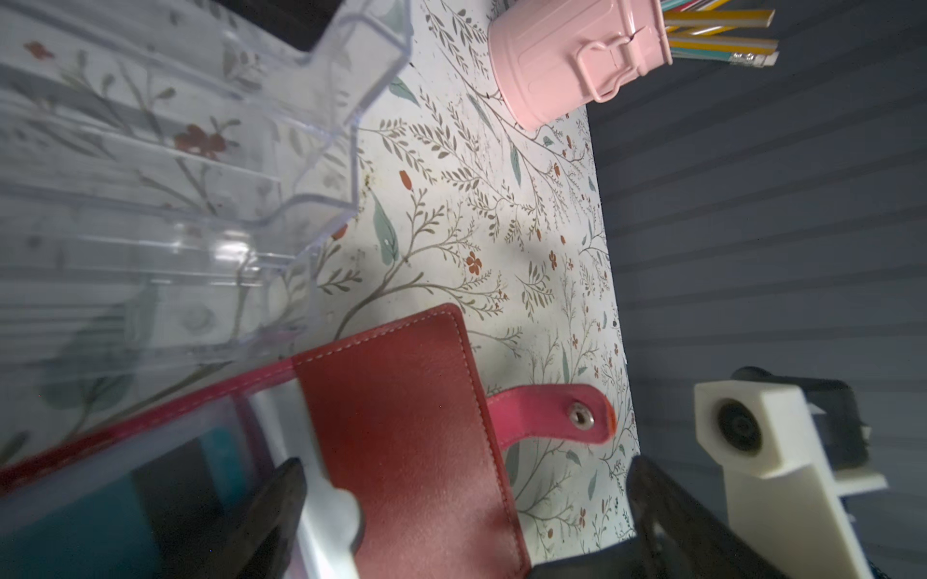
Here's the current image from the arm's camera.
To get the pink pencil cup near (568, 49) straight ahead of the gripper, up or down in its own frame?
up

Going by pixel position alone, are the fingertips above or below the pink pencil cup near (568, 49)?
below

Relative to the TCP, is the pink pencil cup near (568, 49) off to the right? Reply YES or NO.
YES

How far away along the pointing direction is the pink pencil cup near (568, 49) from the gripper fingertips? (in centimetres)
21.8

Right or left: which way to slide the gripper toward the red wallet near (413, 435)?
left

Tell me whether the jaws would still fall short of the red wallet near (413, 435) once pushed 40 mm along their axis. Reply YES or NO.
NO

